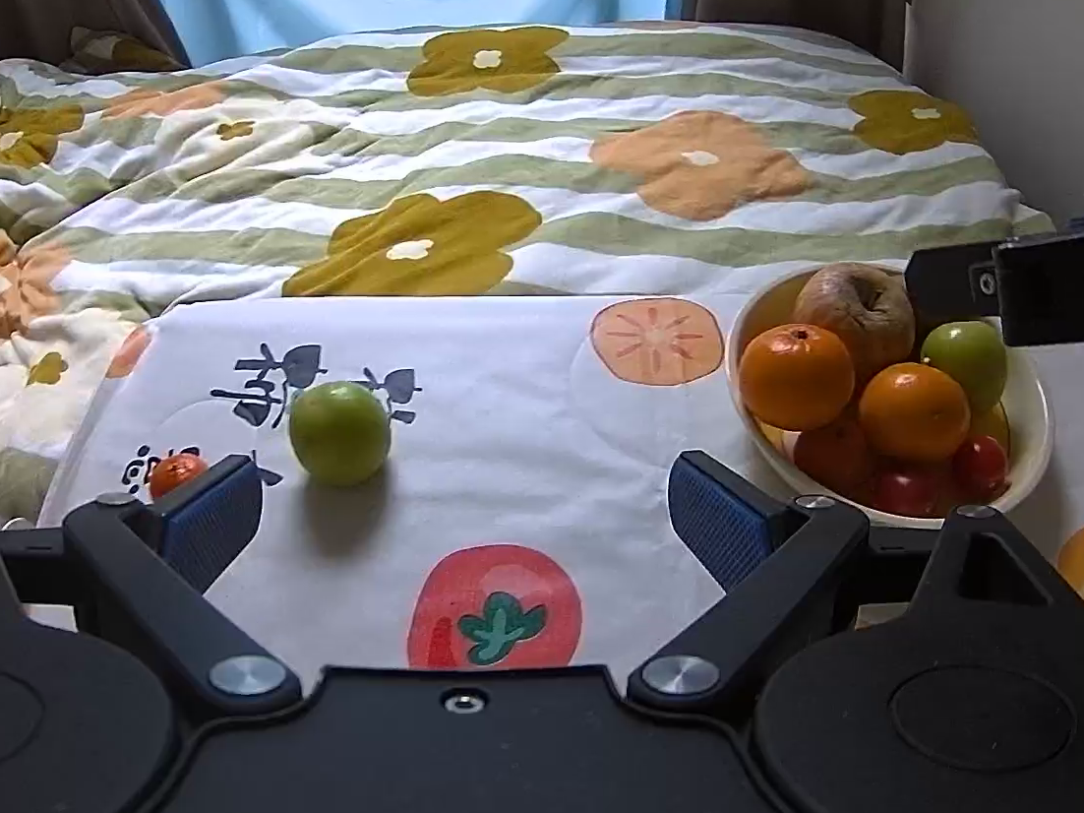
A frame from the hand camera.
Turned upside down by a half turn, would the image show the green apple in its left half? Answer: no
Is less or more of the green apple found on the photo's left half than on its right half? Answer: more
